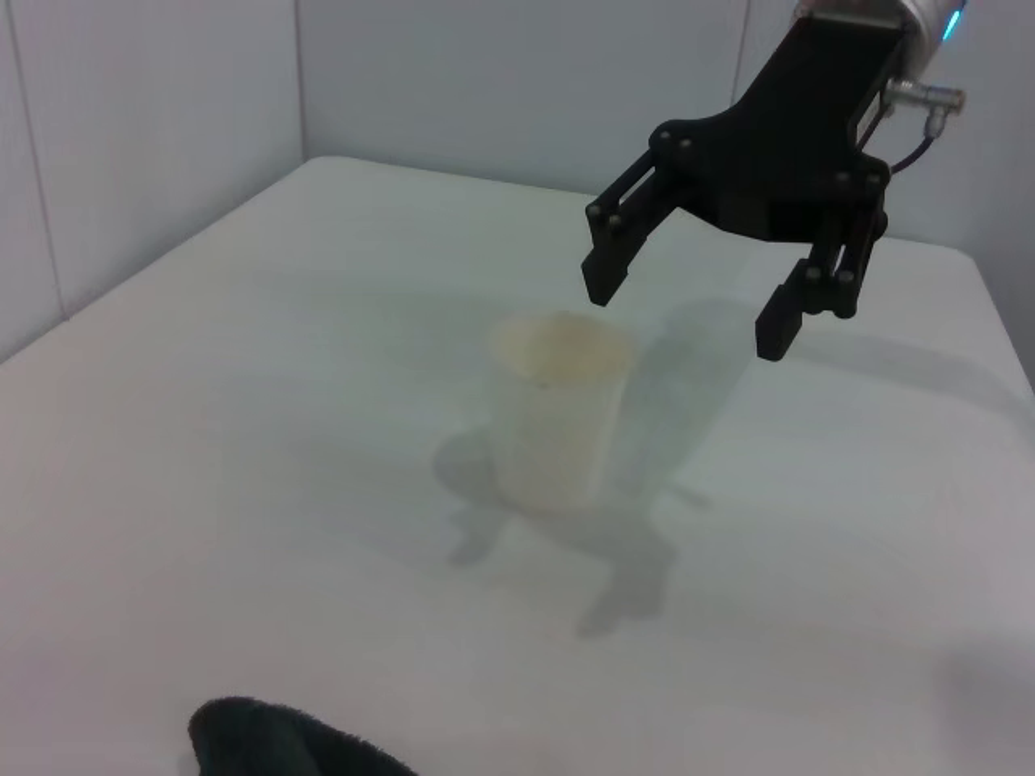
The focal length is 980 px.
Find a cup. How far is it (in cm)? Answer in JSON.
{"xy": [558, 413], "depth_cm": 44.3}
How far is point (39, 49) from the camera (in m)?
0.557
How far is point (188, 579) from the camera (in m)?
0.422
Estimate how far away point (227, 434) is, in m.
0.519
